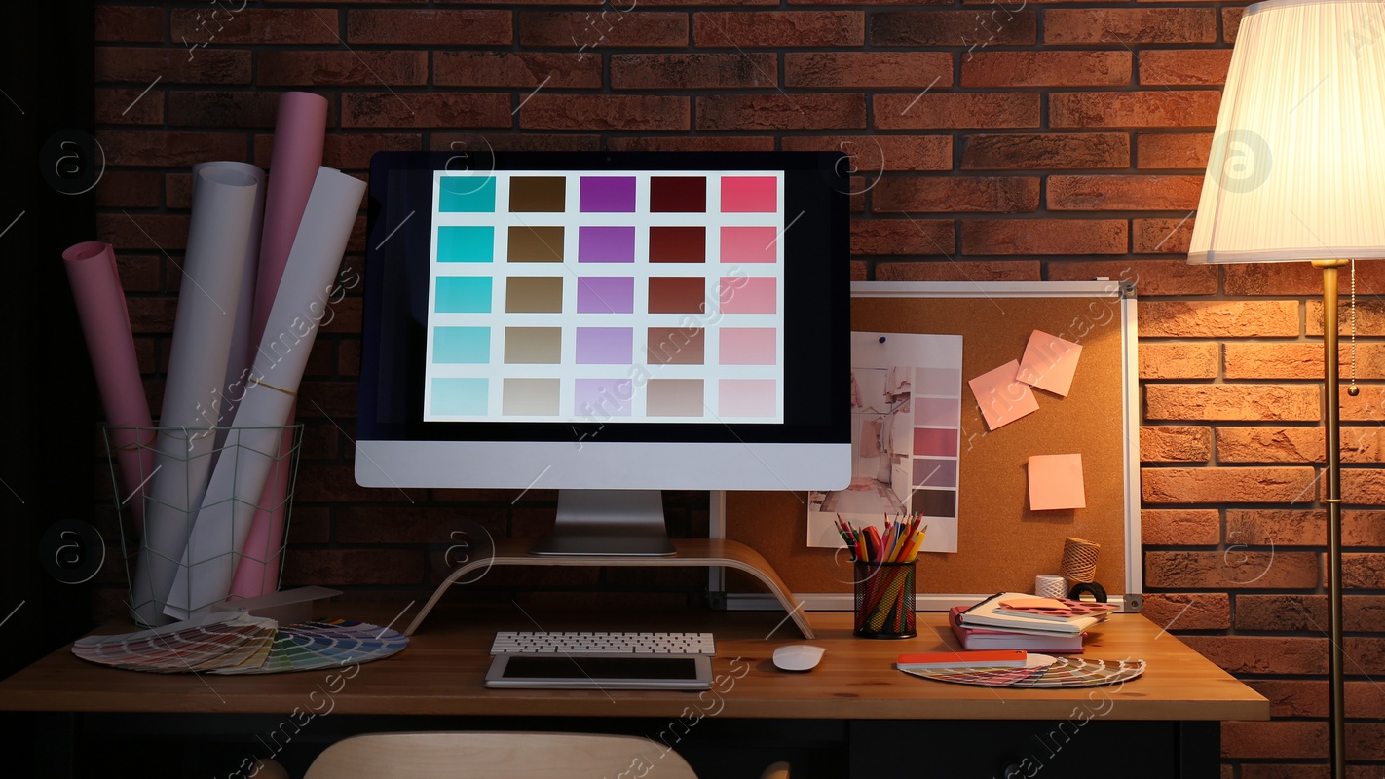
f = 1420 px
[request] In the real world which is larger: the white keyboard or the rolled paper at (277, 244)?
A: the white keyboard
B: the rolled paper
[reply] B: the rolled paper
[request] Does the width of the white paper roll at (194, 374) exceed 0.03 meters?
A: Yes
B: No
[reply] A: Yes
[request] To pick up the computer monitor, how wide is it across?
A: 0.4 meters
B: 0.6 meters
[reply] B: 0.6 meters
